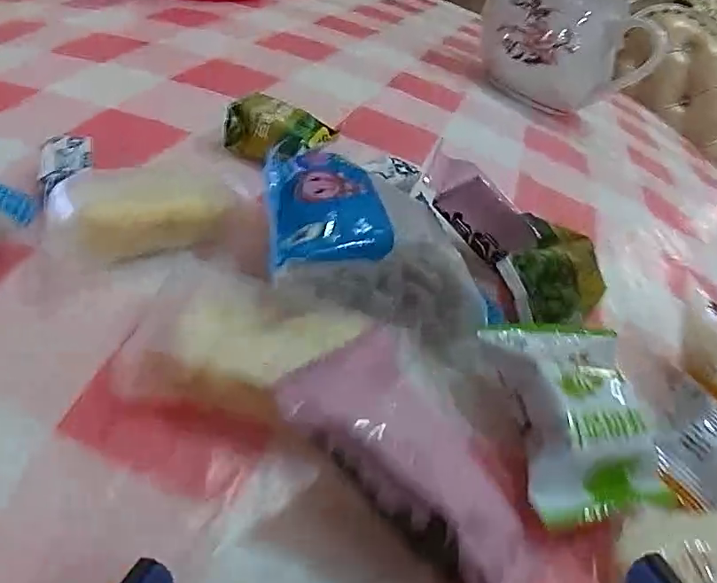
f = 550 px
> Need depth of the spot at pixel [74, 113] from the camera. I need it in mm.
254 millimeters.
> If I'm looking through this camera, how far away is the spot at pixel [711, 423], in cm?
16.6 centimeters.
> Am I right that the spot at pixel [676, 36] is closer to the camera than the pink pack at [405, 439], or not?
Nope.
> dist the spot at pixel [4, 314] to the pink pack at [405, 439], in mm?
132 millimeters.
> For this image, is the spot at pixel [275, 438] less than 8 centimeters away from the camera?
Nope.
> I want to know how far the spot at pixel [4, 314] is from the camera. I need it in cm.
15.0 centimeters.
